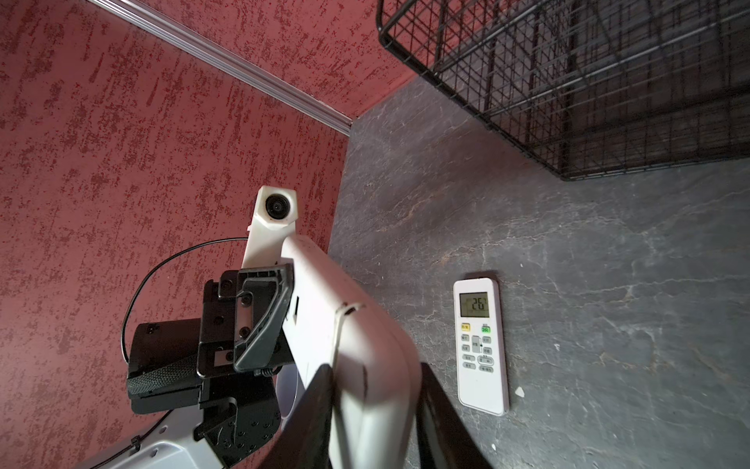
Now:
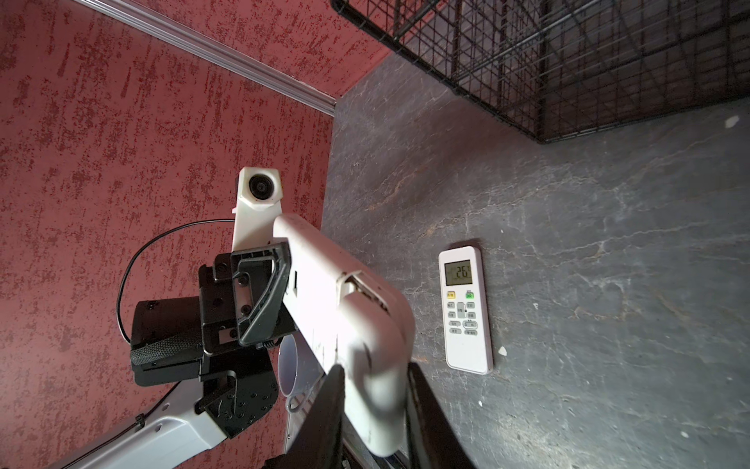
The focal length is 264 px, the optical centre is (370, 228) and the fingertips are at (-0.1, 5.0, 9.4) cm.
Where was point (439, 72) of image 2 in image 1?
[473, 108]
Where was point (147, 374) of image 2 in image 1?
[144, 401]
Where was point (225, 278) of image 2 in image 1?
[230, 296]
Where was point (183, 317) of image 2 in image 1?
[182, 342]
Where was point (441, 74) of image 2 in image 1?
[476, 110]
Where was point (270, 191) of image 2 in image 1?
[286, 211]
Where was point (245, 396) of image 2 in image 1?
[246, 424]
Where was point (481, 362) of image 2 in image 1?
[496, 402]
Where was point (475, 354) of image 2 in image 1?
[490, 393]
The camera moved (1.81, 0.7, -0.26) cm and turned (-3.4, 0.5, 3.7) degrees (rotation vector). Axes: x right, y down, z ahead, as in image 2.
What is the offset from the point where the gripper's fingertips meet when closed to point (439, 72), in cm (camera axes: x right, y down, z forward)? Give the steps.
In image 1: (473, 108)
Lens distortion: small
Corrected for the turn = (473, 108) rotated by (3.4, -0.5, -3.7) degrees = (465, 82)
Shift in x = 465 - 439 = 26 px
Pixels from centre = 465 - 370 = 95 px
Depth = (focal length * move right - pixels from centre * move ahead) / shift = (264 * 1.81 - 95 * (-0.26)) / 26 = (477.84 - (-24.7)) / 26 = 502.54 / 26 = 19.3 cm
Right of the camera ~ 5.0 cm
Down from the camera ~ -10.6 cm
Offset = (right, down, depth) - fingertips = (5.0, -10.6, 19.3) - (-0.1, 5.0, 9.4) = (5.1, -15.6, 9.9) cm
Between the fingers? no
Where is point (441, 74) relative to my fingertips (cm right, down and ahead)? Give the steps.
In image 1: (476, 110)
Lens distortion: small
Corrected for the turn = (476, 110) rotated by (3.4, -0.5, -3.7) degrees = (468, 84)
Shift in x = 468 - 441 = 27 px
Pixels from centre = 468 - 370 = 98 px
Depth = (focal length * move right - pixels from centre * move ahead) / shift = (264 * 1.81 - 98 * (-0.26)) / 27 = (477.84 - (-25.48)) / 27 = 503.32 / 27 = 18.6 cm
Right of the camera ~ 5.1 cm
Down from the camera ~ -10.1 cm
Offset = (right, down, depth) - fingertips = (5.1, -10.1, 18.6) - (-0.1, 5.0, 9.4) = (5.2, -15.1, 9.2) cm
Between the fingers? no
